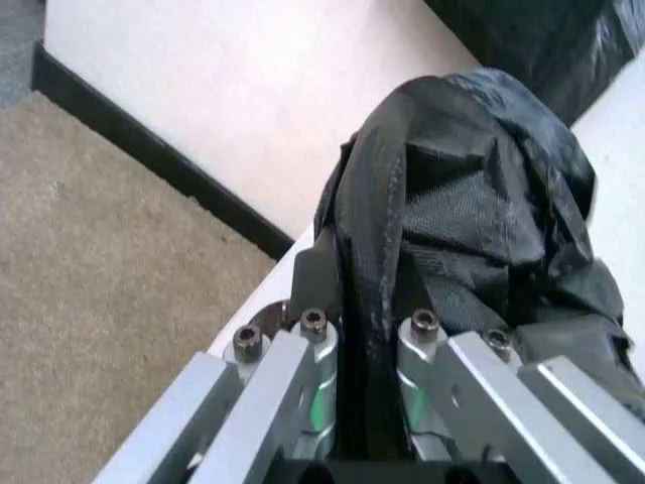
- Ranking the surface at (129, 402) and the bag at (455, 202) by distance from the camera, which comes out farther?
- The surface at (129, 402) is more distant.
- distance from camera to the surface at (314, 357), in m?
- Somewhere near 0.083 m.
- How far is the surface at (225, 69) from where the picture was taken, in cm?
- Its depth is about 48.5 cm.
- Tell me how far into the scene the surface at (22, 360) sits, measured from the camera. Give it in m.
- I'd estimate 0.331 m.
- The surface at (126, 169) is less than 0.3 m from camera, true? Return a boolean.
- false
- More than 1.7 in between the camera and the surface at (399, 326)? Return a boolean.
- true
